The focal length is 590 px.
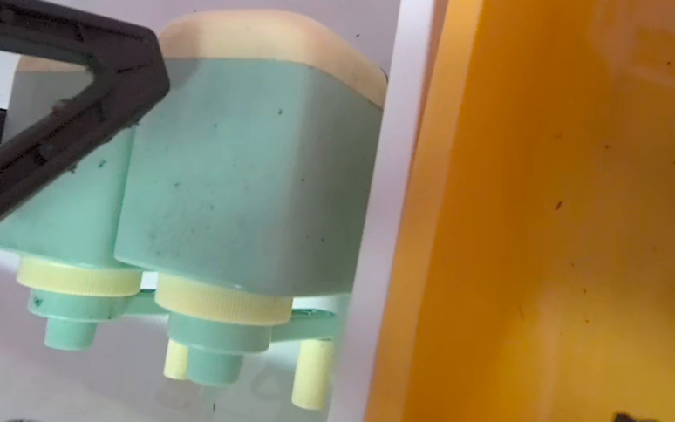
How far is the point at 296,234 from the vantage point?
134 millimetres

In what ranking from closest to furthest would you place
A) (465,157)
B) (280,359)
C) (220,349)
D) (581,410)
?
(465,157) < (220,349) < (581,410) < (280,359)

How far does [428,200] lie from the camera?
120mm

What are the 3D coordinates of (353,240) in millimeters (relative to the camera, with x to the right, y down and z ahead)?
(4, 6, 155)

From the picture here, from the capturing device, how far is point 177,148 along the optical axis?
142 millimetres

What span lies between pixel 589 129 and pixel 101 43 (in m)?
0.136

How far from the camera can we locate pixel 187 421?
22.9 centimetres

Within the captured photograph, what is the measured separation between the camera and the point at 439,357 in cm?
13.0

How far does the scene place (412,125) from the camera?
0.124 meters

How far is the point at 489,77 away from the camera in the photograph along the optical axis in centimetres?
12.8

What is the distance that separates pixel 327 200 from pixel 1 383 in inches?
8.19

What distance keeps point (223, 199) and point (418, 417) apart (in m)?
0.060

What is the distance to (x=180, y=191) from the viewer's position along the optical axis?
14.0 centimetres

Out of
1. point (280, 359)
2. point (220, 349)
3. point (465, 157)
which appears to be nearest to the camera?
point (465, 157)

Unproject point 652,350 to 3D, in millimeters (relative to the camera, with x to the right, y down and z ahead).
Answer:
(82, 33, 162)

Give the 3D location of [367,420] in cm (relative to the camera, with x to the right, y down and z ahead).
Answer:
(0.6, 3.7, 12.1)

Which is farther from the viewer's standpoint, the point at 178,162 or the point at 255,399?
the point at 255,399

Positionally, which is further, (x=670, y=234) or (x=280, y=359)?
(x=280, y=359)

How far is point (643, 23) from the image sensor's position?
0.169 meters

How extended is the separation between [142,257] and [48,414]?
14.3 cm

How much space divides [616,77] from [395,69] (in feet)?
0.268

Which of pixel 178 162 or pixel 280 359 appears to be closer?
pixel 178 162

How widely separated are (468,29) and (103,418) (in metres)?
0.206
